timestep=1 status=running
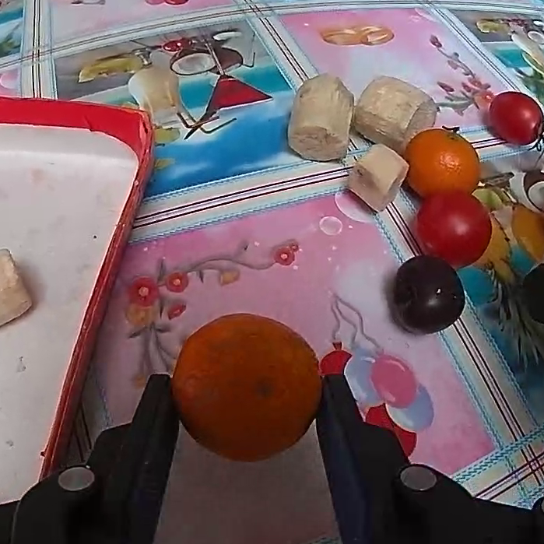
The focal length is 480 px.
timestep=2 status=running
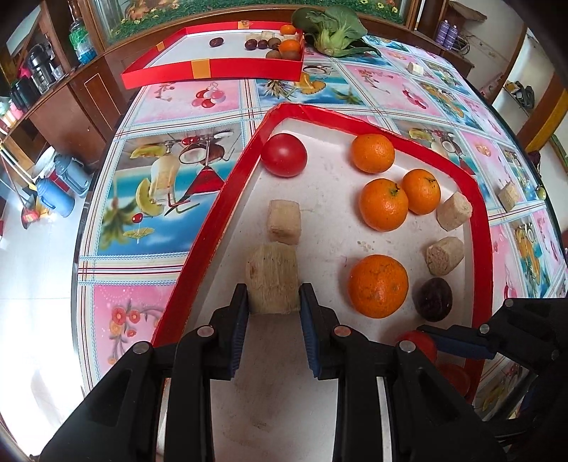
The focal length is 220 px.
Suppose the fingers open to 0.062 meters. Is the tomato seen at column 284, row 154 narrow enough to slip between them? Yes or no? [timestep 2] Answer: yes
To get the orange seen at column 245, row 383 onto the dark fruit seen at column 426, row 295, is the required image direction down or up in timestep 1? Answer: up
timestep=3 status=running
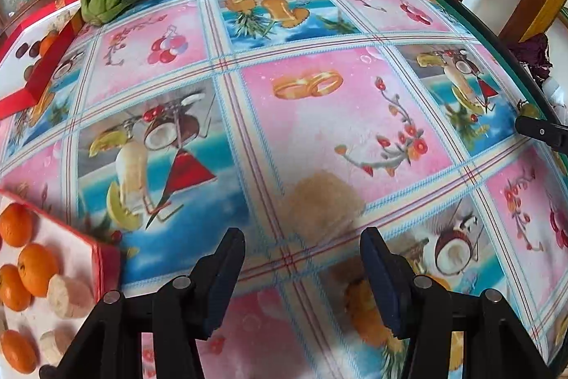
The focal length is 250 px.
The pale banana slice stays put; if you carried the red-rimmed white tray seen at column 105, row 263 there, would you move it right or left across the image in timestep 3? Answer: right
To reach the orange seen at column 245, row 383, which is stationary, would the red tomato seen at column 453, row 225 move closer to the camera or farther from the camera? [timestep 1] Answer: closer
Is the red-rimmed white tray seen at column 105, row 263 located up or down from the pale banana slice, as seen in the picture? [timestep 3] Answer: down
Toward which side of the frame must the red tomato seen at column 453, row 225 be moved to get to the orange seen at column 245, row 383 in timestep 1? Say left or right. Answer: left
